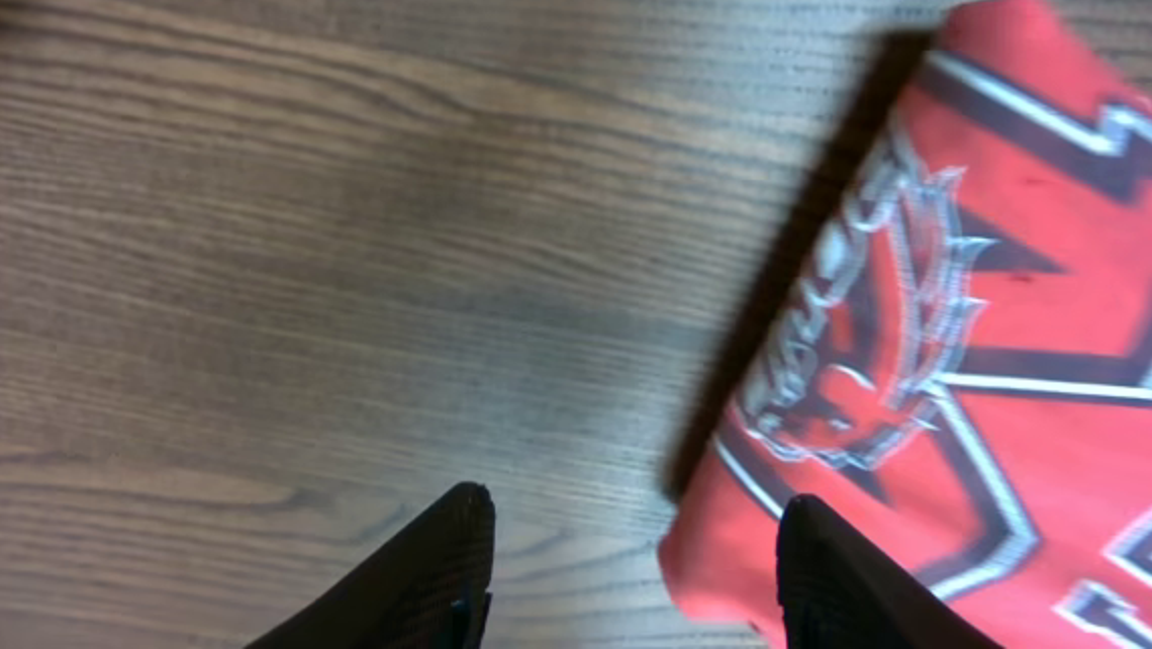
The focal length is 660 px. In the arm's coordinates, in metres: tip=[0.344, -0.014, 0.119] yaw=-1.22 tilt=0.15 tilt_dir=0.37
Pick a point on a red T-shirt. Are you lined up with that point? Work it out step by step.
Red T-shirt: at (1013, 387)
Going straight down, the gripper lands at: (640, 271)
Gap right in the image ≈ 0.099 m
Gap up in the image ≈ -0.015 m
Image right, in the arm's axes = (cos(yaw), sin(yaw)) = (cos(-1.22), sin(-1.22)) = (0.344, -0.939)
Image up, in the arm's axes = (-sin(yaw), cos(yaw)) = (0.939, 0.344)
Move = gap right × image right + gap up × image up = 0.099 × (0.344, -0.939) + (-0.015) × (0.939, 0.344) = (0.020, -0.098) m
Goal = tip + move = (0.344, -0.014) + (0.020, -0.098) = (0.364, -0.112) m
Length of the move = √(0.020² + (-0.098)²) = 0.100 m
Lined up (within 0.02 m)? 0.100 ≥ 0.02, so no
